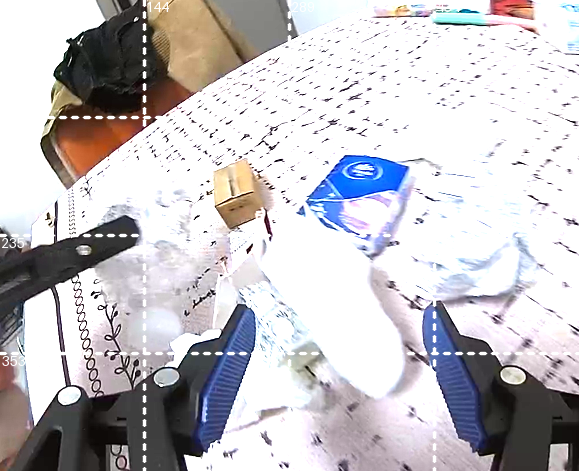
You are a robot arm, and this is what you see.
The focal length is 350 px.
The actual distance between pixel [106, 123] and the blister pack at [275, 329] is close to 80.4 cm.
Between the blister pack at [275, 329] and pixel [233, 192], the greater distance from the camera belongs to pixel [233, 192].
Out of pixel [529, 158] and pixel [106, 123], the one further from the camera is pixel [106, 123].
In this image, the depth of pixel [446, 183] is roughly 15.8 cm.
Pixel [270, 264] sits 14.5 cm from the camera.
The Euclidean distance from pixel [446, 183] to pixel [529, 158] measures 12.1 cm.
